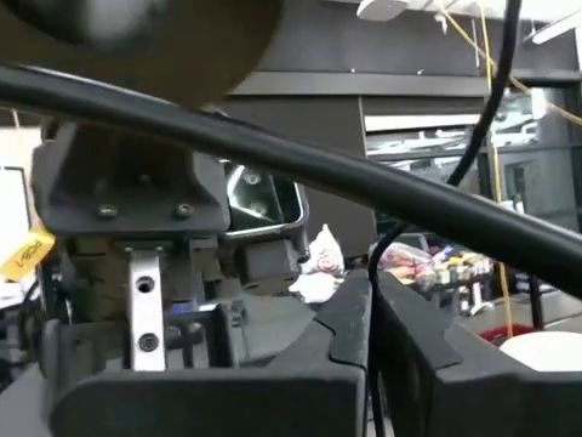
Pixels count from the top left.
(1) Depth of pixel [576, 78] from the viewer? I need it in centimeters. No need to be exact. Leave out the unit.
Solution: 412
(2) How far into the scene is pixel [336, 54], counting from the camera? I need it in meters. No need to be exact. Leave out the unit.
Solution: 3.48
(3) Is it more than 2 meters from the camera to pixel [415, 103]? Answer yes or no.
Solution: Yes.
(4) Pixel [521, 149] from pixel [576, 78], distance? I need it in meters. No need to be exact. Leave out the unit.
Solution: 1.12
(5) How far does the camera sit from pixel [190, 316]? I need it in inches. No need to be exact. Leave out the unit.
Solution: 6
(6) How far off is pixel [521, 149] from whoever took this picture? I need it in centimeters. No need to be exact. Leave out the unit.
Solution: 406
